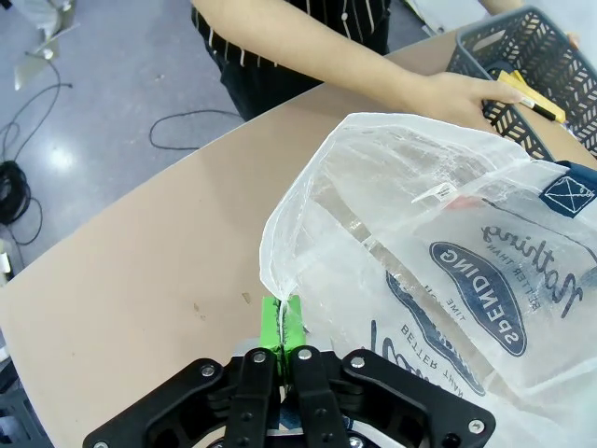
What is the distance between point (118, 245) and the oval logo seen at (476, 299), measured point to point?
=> about 39.4 centimetres
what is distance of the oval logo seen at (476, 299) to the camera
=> about 24.2 centimetres
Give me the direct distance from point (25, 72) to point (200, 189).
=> about 232.5 centimetres
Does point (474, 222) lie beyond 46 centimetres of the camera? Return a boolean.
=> false
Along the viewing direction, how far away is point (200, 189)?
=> about 39.7 centimetres
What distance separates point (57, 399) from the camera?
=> about 33.2 centimetres
